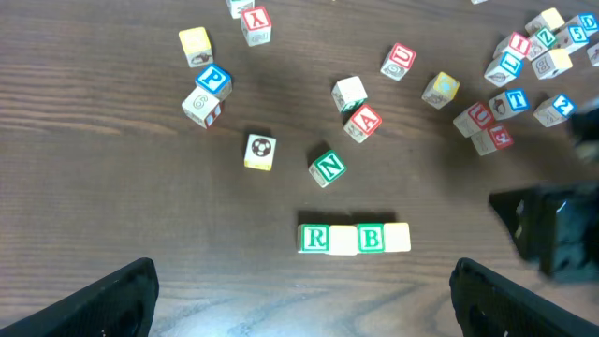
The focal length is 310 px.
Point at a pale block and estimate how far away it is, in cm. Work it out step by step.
Location: (343, 233)
Edge pixels: (329, 239), (358, 240)
Size in the image = √((358 - 329)² + (240 - 239)²) = 29 px
Physical size ≈ 3.1 cm
Depth = focal length · physical size / size in the image = 310 · 3.1 / 29 = 33.1 cm
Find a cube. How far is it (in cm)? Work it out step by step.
Location: (258, 158)
Edge pixels: (256, 169), (263, 136)
Size in the image = √((263 - 256)² + (169 - 136)²) = 34 px
Physical size ≈ 3.7 cm
Depth = focal length · physical size / size in the image = 310 · 3.7 / 34 = 33.7 cm
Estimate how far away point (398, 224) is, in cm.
33.4
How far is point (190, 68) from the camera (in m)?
0.371
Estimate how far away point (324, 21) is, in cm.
42.0
